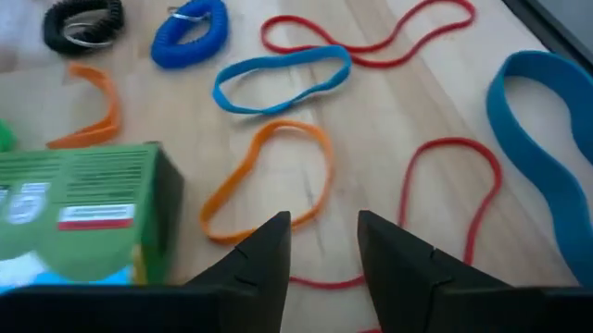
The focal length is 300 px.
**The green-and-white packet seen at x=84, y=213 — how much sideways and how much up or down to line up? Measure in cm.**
left 8.0, up 0.9

